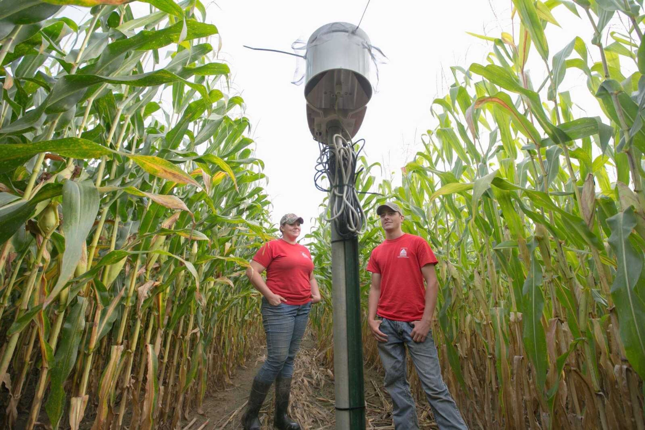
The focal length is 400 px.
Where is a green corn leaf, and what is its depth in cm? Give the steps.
Position in the image: (535, 322)
Endpoints: (532, 256), (541, 389)
Size in pixels = √((541 - 532)² + (389 - 256)²) = 133 px
Physical size ≈ 47.8 cm
Distance from the camera = focal length · physical size / size in pixels = 400 · 47.8 / 133 = 143.8 cm
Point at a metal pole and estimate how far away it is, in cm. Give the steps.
Position in the image: (345, 323)
Endpoints: (332, 124), (353, 429)
Size in pixels = √((353 - 332)² + (429 - 124)²) = 306 px
Physical size ≈ 135.5 cm
Distance from the camera = focal length · physical size / size in pixels = 400 · 135.5 / 306 = 177.1 cm
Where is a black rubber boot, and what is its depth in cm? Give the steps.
Position in the image: (255, 405)
Endpoints: (248, 429), (260, 381)
Size in pixels = √((260 - 248)² + (429 - 381)²) = 49 px
Physical size ≈ 31.7 cm
Distance from the camera = focal length · physical size / size in pixels = 400 · 31.7 / 49 = 258.8 cm
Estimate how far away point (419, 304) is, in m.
2.27
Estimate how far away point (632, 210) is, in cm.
122.4
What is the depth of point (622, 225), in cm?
120.4
